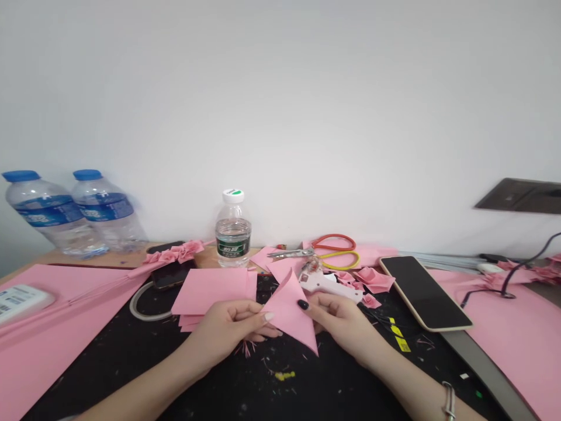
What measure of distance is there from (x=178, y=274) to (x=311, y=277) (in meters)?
0.269

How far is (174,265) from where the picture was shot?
0.370 metres

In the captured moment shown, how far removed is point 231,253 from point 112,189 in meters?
0.273

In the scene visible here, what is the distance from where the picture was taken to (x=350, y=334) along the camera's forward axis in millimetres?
219

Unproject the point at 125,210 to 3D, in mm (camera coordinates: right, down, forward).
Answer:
(-286, 0, 343)

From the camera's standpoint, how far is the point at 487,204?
0.372 meters

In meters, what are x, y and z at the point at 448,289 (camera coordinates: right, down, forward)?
(0.336, 0.211, 0.364)

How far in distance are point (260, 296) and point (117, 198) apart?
1.133 ft

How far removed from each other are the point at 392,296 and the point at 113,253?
1.902 ft

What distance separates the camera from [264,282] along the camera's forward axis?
14.19 inches

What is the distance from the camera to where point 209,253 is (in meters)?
0.430

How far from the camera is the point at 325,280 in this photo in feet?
1.105

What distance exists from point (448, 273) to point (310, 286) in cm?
33.5

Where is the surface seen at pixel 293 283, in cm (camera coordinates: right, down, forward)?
(1.9, 14.0, 26.4)

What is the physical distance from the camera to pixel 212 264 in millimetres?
402

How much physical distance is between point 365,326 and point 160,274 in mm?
367

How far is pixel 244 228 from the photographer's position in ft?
1.066

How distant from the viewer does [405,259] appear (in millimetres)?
399
